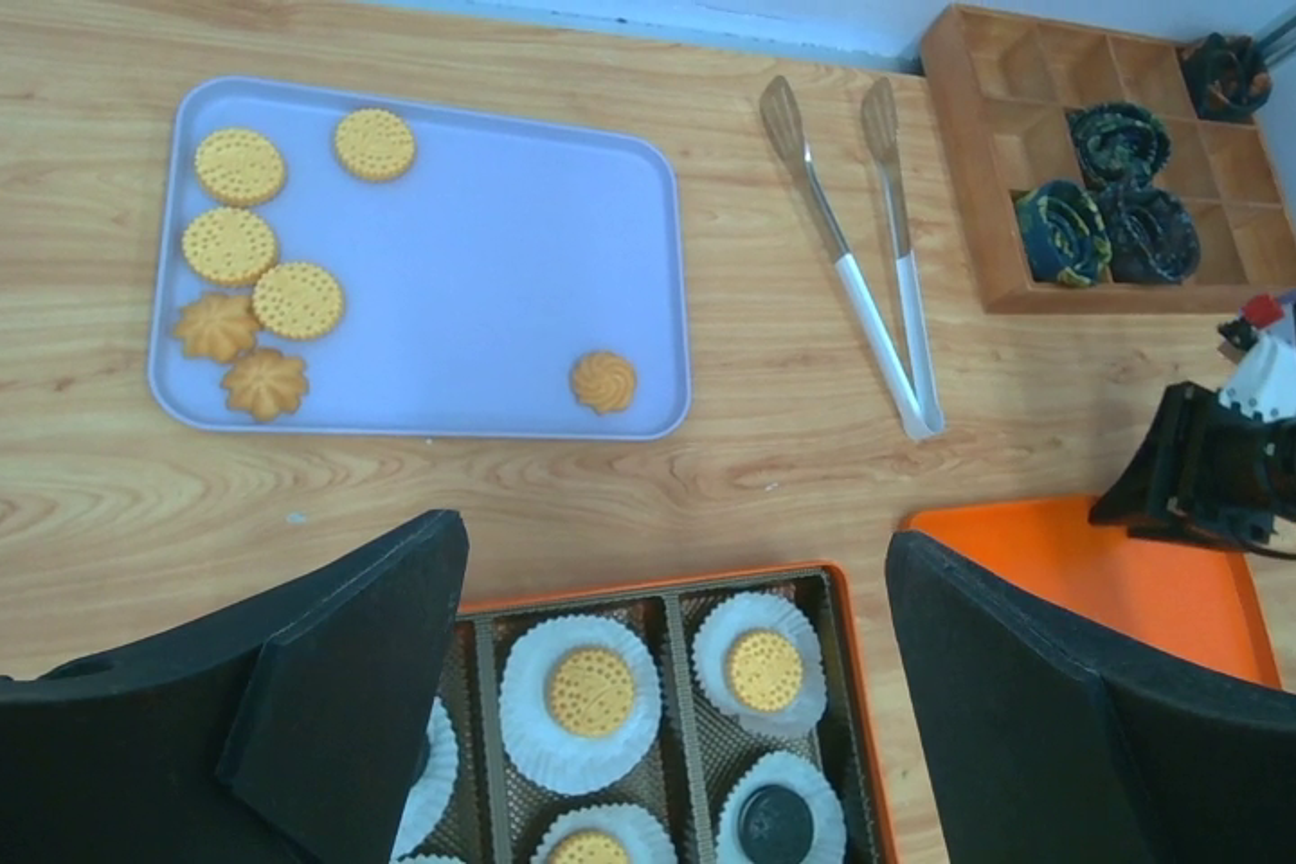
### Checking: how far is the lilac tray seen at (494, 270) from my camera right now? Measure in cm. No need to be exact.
50

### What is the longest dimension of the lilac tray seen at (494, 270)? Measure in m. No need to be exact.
0.31

